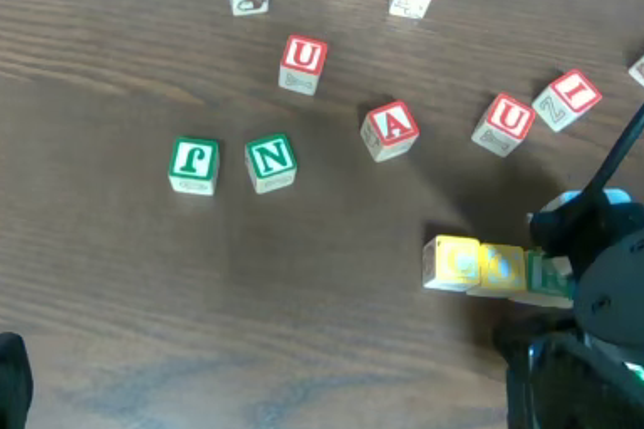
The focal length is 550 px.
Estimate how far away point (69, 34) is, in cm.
44.2
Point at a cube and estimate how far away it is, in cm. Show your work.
Position in the image: (389, 128)
Edge pixels: (364, 143), (412, 119)
Apparent span = sqrt((412 - 364)^2 + (143 - 119)^2) = 54 px
Actual span ≈ 3.8 cm
Depth = focal length * actual span / apparent span = 550 * 3.8 / 54 = 38.7 cm
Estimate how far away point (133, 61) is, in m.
0.435
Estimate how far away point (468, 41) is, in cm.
45.8
